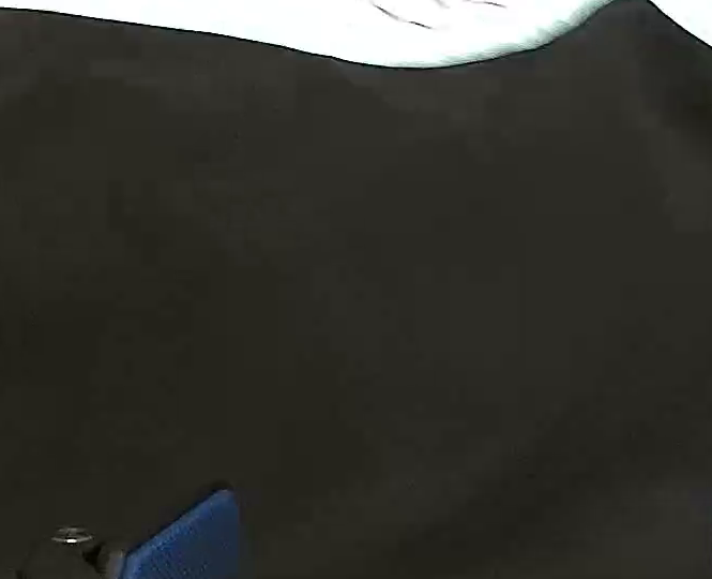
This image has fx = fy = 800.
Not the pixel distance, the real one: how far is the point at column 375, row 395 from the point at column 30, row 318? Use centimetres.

9.9

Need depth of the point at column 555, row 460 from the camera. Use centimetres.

20.6

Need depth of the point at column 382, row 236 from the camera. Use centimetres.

24.2

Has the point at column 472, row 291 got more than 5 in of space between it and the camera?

Yes

